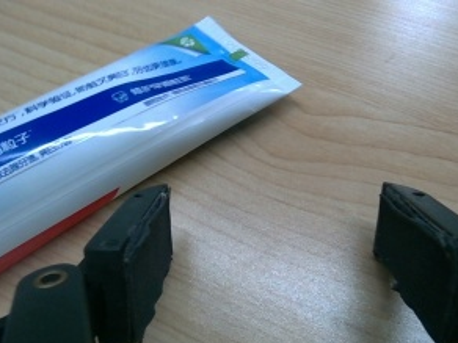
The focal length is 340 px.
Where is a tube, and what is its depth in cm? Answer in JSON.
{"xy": [69, 148], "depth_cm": 9.7}
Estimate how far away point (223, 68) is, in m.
0.14
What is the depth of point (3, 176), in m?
0.09
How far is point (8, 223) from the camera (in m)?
0.09
